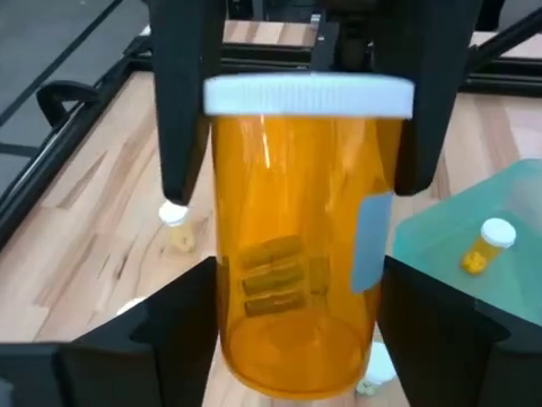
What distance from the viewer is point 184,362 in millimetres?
71

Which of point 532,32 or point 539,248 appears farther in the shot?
point 532,32

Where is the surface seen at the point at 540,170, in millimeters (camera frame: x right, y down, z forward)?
(274, -34, 378)

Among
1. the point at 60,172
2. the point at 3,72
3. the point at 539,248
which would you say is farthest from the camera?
the point at 3,72

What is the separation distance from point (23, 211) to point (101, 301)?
169 mm

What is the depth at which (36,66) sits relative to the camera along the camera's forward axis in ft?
7.689

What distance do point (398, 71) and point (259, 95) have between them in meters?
0.050

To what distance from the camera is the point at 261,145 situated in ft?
0.229

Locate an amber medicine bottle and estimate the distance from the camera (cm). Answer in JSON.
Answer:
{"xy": [296, 249], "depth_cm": 7.5}

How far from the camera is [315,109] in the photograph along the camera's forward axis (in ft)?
0.218

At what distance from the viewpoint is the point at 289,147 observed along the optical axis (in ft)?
0.226

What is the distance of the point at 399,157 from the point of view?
8.6 cm

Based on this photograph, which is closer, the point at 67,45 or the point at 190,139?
the point at 190,139

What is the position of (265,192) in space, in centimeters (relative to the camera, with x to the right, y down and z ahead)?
(-0.1, -0.2, 7.2)

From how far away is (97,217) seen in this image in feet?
1.399

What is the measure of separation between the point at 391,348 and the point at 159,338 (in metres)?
0.059

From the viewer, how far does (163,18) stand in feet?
0.247

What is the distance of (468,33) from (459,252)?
0.350 metres
